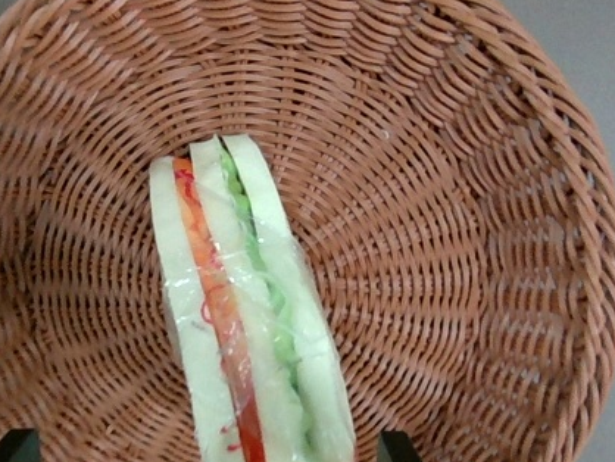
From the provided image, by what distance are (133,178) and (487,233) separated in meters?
0.166

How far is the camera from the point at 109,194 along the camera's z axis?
10.22 inches

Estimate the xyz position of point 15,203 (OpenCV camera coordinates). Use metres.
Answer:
(-0.135, -0.013, 0.252)

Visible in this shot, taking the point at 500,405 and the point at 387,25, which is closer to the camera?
the point at 387,25

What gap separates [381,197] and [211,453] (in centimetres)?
14.0

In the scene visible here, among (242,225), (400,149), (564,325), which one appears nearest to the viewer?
(242,225)

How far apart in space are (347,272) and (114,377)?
4.90 inches

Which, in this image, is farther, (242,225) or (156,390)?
(156,390)

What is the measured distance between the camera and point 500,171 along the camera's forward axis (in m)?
0.250

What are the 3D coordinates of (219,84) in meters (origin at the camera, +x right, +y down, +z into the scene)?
(-0.039, -0.065, 0.255)

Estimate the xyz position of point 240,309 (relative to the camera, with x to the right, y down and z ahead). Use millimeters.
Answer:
(-23, 27, 191)

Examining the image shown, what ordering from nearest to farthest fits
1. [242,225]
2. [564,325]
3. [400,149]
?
1. [242,225]
2. [564,325]
3. [400,149]

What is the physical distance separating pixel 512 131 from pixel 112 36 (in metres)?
0.167

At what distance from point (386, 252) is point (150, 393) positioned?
0.132 metres

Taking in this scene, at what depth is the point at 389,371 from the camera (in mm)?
272

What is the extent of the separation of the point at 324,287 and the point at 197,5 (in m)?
0.134

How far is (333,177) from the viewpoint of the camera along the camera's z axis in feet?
0.856

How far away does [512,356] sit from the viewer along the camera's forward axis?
259 millimetres

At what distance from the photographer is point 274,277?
201mm

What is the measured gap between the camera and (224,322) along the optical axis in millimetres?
188

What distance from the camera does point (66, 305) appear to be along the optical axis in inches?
10.47

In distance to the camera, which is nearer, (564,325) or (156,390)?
(564,325)

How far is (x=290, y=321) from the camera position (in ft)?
0.624
